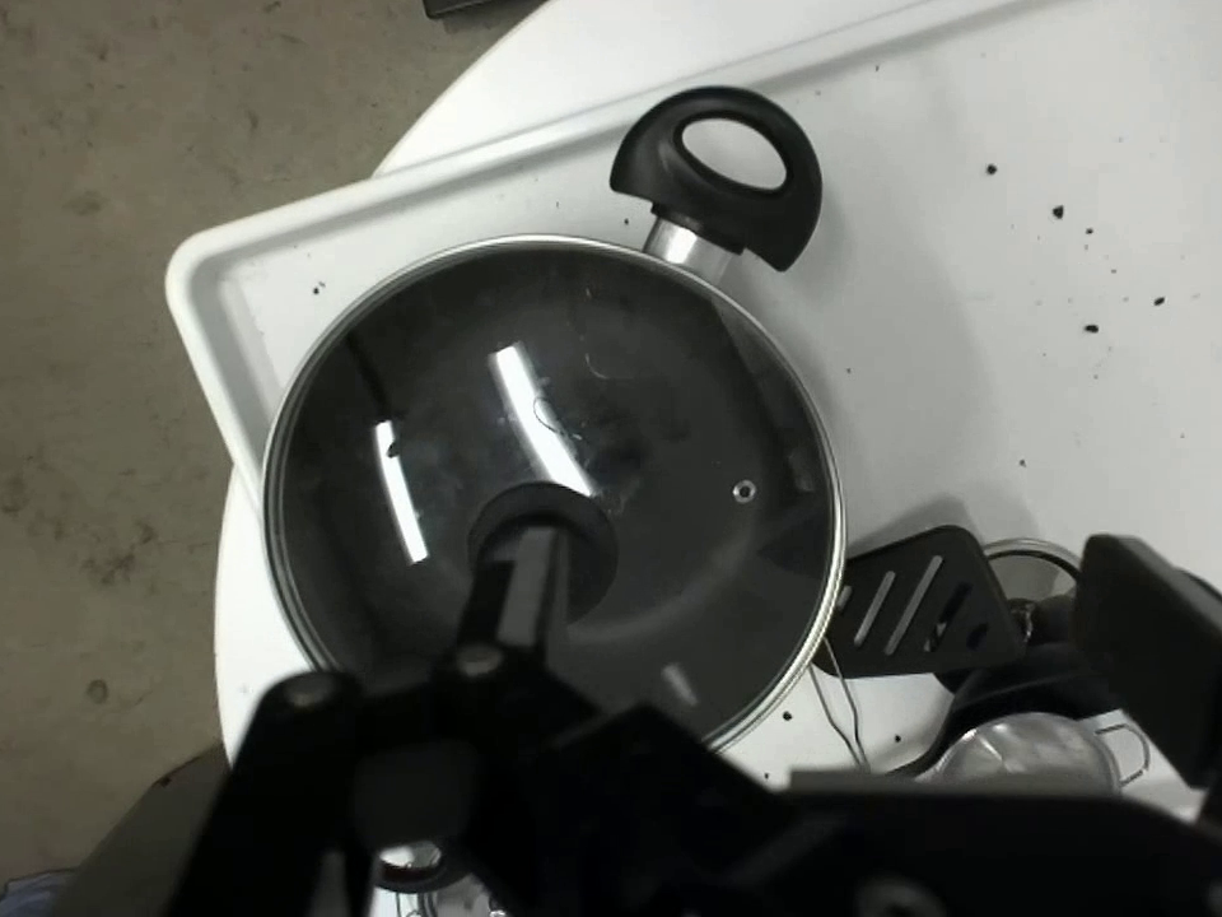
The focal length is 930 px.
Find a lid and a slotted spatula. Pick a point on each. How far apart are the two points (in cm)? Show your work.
Lid: at (640, 420), depth: about 38.5 cm
Slotted spatula: at (906, 605), depth: about 47.4 cm
Difference across the image: about 16.2 cm
Depth difference = 47.4 - 38.5 = 8.9 cm
Total distance = sqrt(difference across the image^2 + depth difference^2) = sqrt(16.2^2 + 8.9^2) = 18.5 cm
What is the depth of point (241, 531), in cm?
50.7
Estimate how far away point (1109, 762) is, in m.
0.47
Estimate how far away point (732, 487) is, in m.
0.39
